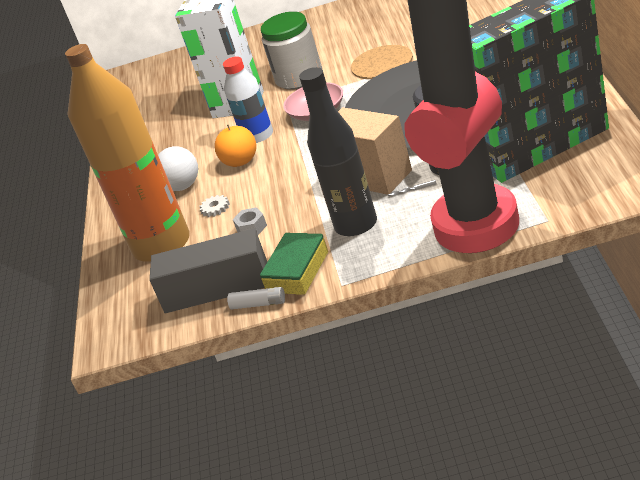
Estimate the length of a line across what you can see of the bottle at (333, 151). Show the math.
Actual size ≈ 5.8 cm
Edges: (312, 157), (356, 145)
Size in pixels = √((356 − 312)² + (157 − 145)²) = 46 px
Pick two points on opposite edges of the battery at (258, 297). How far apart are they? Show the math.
Actual size ≈ 7.3 cm
Edges: (228, 301), (284, 295)
Size in pixels = √((284 − 228)² + (301 − 295)²) = 56 px
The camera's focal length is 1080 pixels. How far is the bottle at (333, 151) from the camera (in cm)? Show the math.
Depth = focal length × actual size ÷ size in pixels = 1080 × 5.8 ÷ 46 = 136.2 cm
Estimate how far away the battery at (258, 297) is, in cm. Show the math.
Depth = focal length × actual size ÷ size in pixels = 1080 × 7.3 ÷ 56 = 140.8 cm
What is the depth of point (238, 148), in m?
1.607
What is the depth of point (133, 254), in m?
1.517
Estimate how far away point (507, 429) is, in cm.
211.4
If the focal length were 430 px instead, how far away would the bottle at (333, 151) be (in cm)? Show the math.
Depth = focal length × actual size ÷ size in pixels = 430 × 5.8 ÷ 46 = 54.2 cm
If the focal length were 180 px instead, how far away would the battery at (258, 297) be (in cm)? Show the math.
Depth = focal length × actual size ÷ size in pixels = 180 × 7.3 ÷ 56 = 23.5 cm
